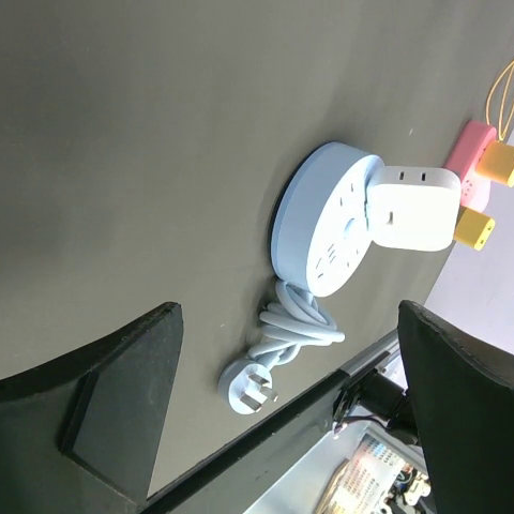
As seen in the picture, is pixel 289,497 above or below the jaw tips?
In the picture, pixel 289,497 is below the jaw tips.
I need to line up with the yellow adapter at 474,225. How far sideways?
It comes to 0.221 m to the right.
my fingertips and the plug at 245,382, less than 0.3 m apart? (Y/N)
Y.
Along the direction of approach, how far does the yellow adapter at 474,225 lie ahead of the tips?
0.269 m forward.
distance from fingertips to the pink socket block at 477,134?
Around 0.443 m to the pink socket block at 477,134.
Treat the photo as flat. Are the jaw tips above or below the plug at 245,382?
In the photo, the jaw tips are above the plug at 245,382.
